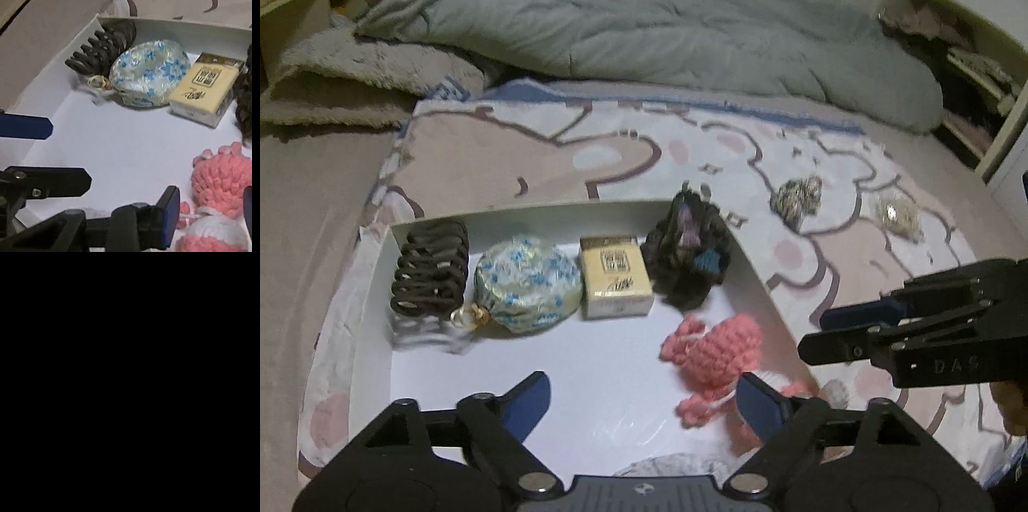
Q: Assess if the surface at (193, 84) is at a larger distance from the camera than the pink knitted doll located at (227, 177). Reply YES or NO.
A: YES
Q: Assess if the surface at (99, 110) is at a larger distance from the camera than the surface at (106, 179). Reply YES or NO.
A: YES
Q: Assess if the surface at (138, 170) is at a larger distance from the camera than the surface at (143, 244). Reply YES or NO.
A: YES
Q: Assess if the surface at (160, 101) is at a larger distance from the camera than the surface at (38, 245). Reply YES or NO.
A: YES
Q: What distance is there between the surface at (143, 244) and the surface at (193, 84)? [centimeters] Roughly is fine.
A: Estimated: 23 centimetres.
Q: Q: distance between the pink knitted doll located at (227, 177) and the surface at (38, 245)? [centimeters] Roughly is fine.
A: About 16 centimetres apart.
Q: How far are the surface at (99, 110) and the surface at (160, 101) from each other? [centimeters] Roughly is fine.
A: It comes to 9 centimetres.
